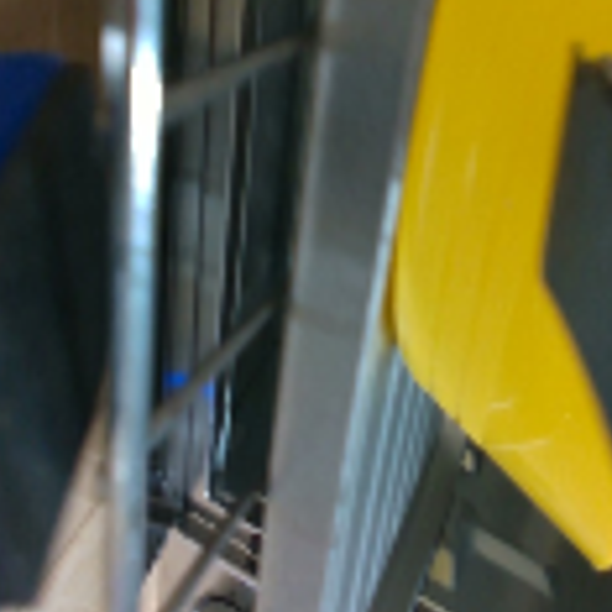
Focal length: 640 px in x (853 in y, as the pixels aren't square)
The z-distance from the camera to point 473,572 is 10 inches.
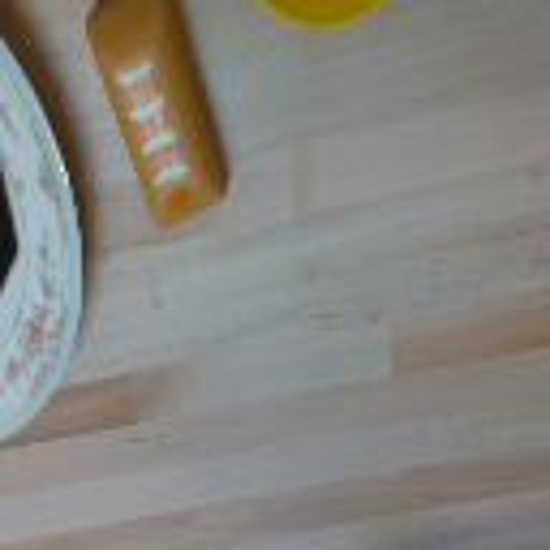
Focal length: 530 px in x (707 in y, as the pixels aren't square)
The z-distance from the camera to point 221,341 is 14 inches.
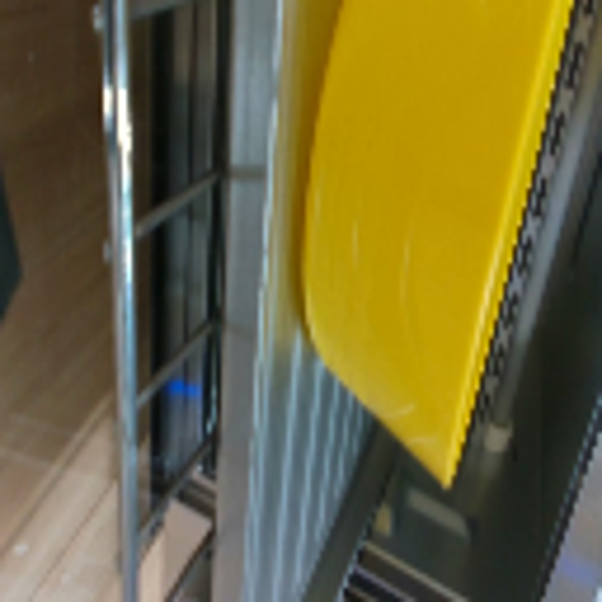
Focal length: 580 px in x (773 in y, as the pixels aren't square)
The z-distance from the camera to point 359,486 is 11 inches.
